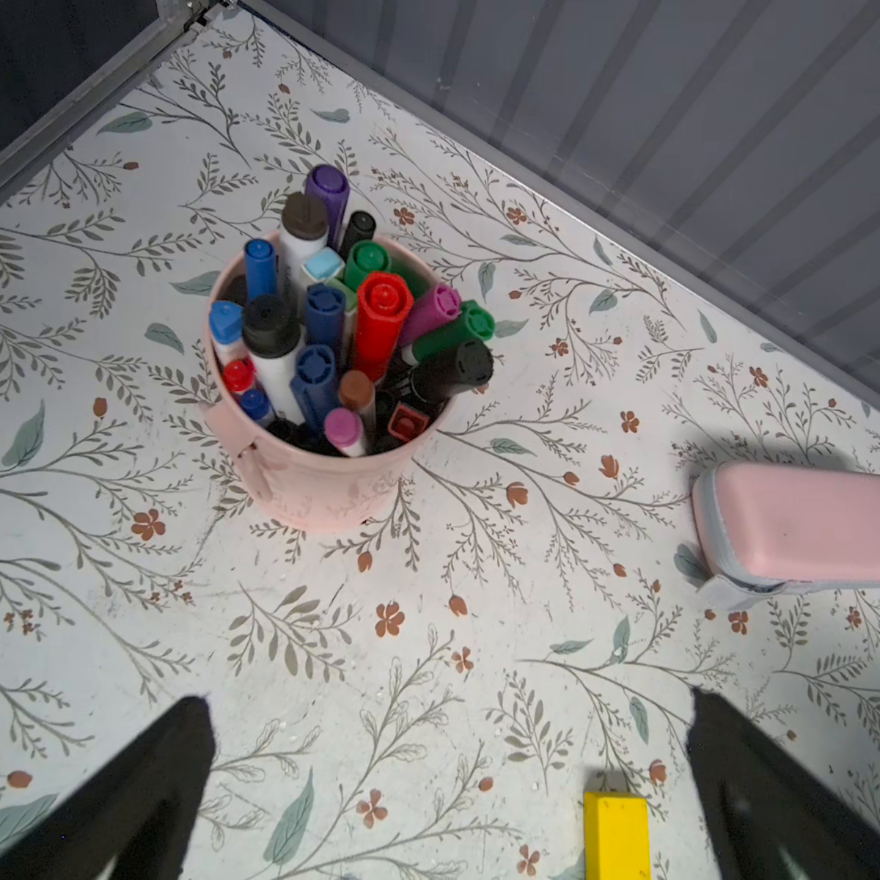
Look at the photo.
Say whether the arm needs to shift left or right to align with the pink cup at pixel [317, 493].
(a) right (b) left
b
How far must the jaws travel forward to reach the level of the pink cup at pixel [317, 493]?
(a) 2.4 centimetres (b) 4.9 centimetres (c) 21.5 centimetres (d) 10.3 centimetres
d
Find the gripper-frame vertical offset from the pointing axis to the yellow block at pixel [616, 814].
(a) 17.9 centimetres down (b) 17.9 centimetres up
a
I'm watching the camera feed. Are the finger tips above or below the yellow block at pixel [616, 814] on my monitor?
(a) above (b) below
a
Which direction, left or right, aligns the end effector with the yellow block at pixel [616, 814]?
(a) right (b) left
a
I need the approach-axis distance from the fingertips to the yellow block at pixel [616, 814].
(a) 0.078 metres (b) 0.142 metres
a
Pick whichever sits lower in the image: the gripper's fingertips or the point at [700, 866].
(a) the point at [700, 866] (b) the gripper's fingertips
a
